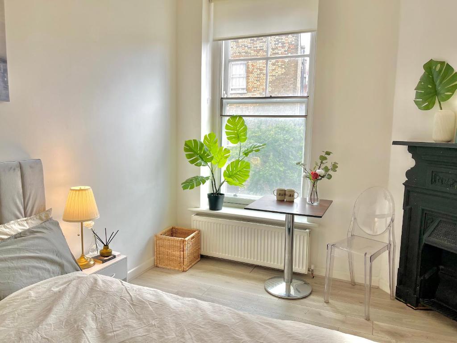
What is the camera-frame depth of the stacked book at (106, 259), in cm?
242.2
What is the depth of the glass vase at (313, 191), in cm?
294.9
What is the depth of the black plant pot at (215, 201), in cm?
360.5
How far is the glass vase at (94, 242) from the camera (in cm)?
256.1
